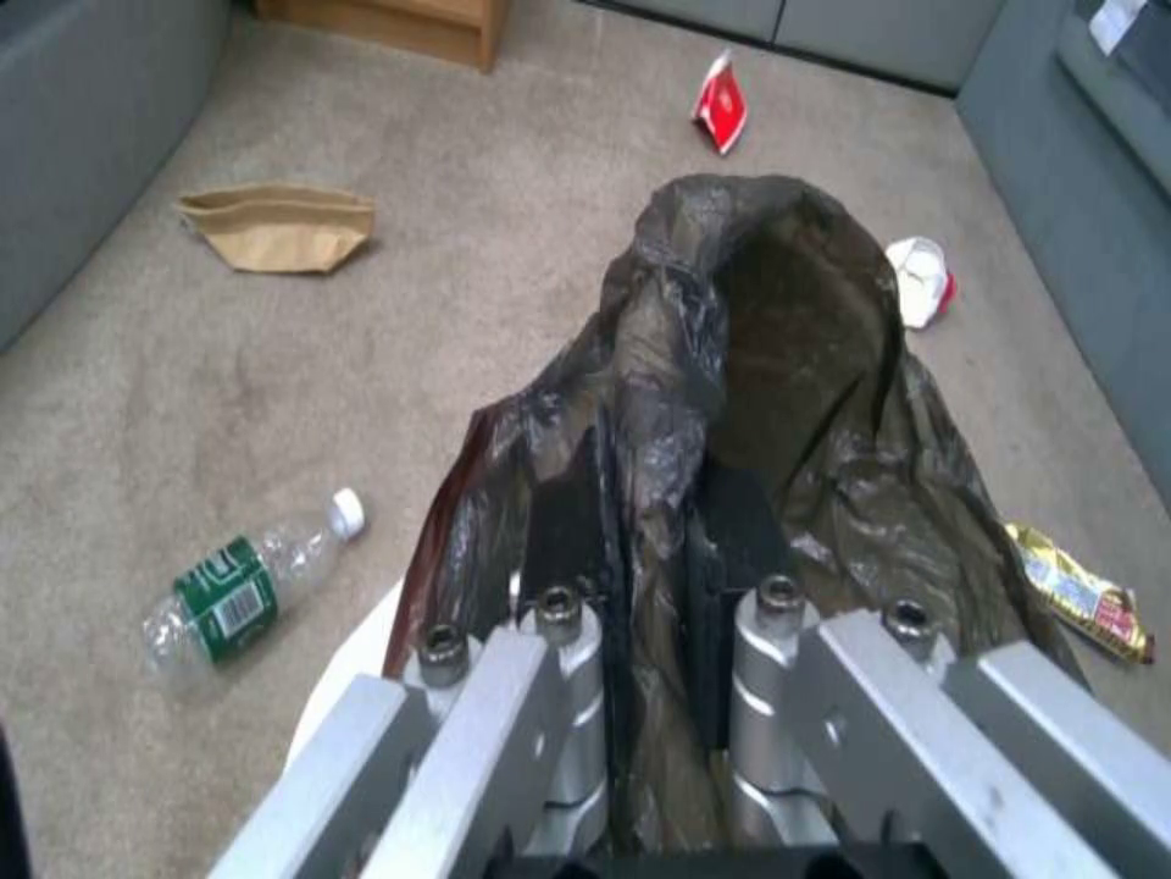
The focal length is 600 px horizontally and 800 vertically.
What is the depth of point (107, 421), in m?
0.58
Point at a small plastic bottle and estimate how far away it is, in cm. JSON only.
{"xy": [262, 575], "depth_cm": 48.1}
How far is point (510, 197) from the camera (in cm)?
87.8
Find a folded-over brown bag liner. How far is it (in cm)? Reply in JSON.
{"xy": [270, 227], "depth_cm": 72.5}
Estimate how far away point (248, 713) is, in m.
0.48
